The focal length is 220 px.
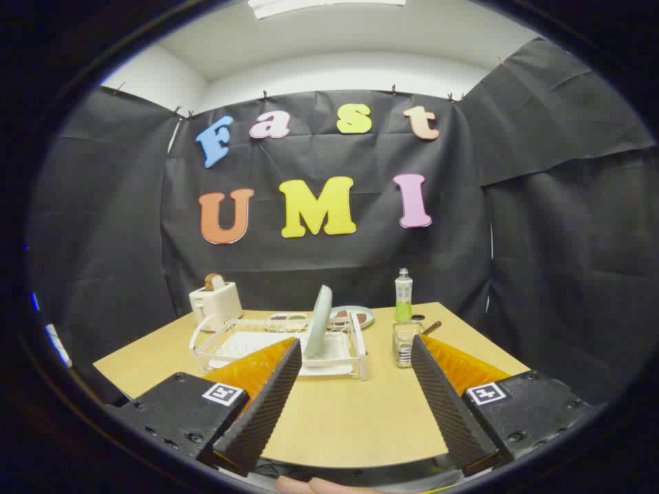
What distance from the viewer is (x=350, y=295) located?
1.02 m

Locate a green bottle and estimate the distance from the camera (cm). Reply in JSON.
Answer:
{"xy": [402, 294], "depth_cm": 71.1}

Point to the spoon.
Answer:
[430,328]

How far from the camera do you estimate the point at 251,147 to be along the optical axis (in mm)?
1019

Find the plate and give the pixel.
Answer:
(318, 321)

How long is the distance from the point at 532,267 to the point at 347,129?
1206 mm

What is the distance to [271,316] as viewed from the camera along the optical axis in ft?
2.77

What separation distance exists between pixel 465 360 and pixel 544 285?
93.9 cm

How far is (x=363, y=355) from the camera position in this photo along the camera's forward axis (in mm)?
390

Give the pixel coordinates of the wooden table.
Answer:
[339,419]

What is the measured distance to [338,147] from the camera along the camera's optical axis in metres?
1.03

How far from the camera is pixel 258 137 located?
101.5 cm

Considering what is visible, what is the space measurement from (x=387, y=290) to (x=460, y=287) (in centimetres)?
39.7

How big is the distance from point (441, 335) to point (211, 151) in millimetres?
1430

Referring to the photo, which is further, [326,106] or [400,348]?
[326,106]

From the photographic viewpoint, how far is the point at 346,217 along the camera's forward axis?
1.03 meters

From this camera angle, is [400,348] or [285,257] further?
[285,257]

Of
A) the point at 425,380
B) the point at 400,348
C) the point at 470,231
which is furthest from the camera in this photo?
the point at 470,231

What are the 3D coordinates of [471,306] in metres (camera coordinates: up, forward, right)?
(-0.368, 0.970, 0.752)

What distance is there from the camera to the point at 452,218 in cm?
99.4

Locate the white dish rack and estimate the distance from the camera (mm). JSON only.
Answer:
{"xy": [352, 361], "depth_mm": 394}

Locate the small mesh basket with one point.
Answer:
(403,345)

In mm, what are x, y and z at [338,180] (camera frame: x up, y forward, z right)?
(370, 1035, 35)
